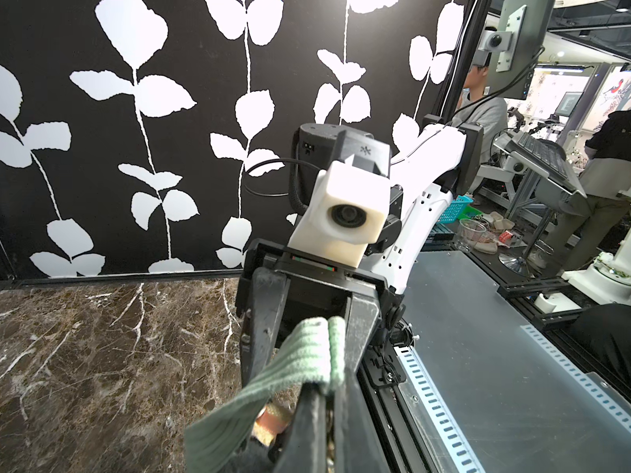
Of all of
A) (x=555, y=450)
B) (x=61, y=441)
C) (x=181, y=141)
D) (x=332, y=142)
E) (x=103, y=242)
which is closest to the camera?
(x=332, y=142)

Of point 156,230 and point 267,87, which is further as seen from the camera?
point 156,230

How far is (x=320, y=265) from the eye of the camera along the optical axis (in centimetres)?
19.0

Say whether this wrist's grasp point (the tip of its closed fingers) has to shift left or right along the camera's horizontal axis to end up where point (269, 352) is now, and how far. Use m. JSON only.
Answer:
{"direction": "left", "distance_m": 0.030}

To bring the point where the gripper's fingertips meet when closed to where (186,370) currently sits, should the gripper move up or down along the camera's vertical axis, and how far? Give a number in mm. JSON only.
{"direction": "down", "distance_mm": 171}

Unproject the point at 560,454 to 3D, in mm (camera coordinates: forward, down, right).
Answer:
(434, 347, 418)

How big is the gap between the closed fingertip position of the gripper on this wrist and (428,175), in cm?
32.3

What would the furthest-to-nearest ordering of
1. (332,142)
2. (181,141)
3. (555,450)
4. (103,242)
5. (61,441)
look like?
(103,242), (181,141), (555,450), (61,441), (332,142)

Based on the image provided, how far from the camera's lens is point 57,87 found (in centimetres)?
50.9

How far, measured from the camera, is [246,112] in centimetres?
59.8

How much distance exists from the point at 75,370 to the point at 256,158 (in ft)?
1.630

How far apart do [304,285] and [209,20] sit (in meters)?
0.561

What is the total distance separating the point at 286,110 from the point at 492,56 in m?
0.594

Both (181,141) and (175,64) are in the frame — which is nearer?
(175,64)

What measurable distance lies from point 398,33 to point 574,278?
899 millimetres

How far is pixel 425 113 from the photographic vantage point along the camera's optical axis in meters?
0.696

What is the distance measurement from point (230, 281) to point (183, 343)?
180 millimetres

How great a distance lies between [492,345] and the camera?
610 millimetres

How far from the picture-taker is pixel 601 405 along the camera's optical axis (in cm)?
51.2

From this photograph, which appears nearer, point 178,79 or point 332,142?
point 332,142

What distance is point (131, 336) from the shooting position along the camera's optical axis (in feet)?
1.725

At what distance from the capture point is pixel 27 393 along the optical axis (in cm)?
43.1

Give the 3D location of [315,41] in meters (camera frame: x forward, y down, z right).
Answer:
(0.557, -0.391, 0.001)

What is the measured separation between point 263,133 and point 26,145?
1.475ft

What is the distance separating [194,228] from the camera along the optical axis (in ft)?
2.319

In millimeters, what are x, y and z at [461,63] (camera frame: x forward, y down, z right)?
(636, -409, 370)

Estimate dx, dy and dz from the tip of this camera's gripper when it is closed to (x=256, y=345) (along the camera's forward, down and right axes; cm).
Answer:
(4.7, 0.5, -3.6)
